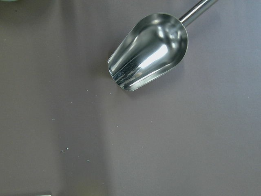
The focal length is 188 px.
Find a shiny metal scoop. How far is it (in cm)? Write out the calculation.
Location: (149, 51)
Edges: (143, 18), (182, 57)
Span in the image = sqrt((182 - 143)**2 + (57 - 18)**2) = 55 px
Actual span ~ 9.3 cm
Depth = focal length * actual span / span in the image = 188 * 9.3 / 55 = 31.8 cm
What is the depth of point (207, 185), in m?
0.355
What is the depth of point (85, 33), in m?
0.352
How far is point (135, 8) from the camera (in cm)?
35.0
